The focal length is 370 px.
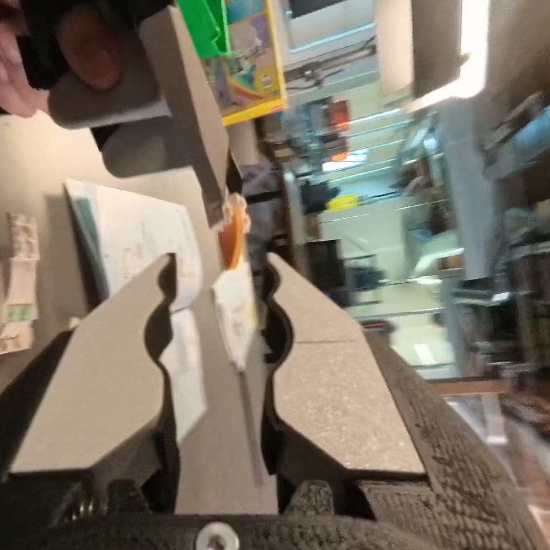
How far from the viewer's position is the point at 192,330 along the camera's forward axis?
42.1 cm

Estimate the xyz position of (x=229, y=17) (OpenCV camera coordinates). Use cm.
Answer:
(-6.4, -33.3, 49.0)

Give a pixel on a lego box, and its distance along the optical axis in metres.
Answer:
(252, 26), 0.489 metres

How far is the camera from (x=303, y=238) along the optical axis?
3.041 metres

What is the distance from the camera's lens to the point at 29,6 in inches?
4.67

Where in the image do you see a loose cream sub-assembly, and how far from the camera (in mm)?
(0,307), 167 mm

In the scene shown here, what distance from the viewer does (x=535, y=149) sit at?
12.474ft

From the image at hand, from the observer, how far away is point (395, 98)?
819 mm

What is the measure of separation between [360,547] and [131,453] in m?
0.040

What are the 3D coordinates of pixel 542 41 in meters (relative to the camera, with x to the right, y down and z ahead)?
(2.462, -2.189, 4.026)

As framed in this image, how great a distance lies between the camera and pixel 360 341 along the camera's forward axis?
0.311 feet

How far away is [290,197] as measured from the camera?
2.632 meters

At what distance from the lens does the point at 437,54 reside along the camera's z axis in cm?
57.9
